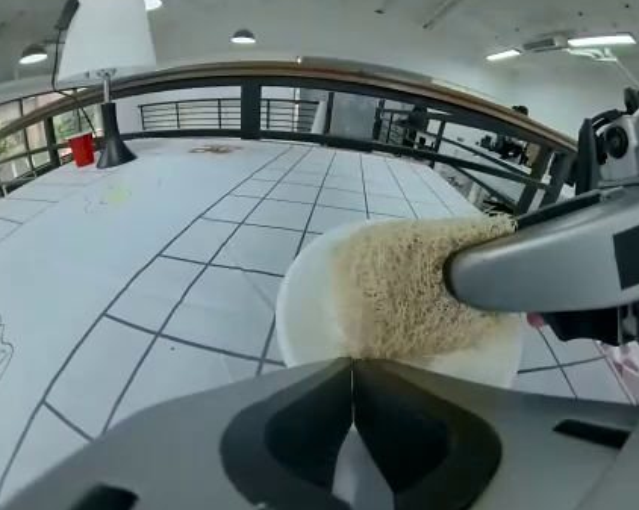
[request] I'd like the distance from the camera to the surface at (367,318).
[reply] Judging by eye, the surface at (367,318) is 9.6 centimeters from the camera.
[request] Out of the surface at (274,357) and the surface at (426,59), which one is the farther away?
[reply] Given the surface at (274,357) and the surface at (426,59), the farther one from the lens is the surface at (426,59).
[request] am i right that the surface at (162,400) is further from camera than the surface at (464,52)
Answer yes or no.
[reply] No.
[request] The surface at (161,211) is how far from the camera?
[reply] Seen from the camera, the surface at (161,211) lies at a depth of 24.5 centimeters.
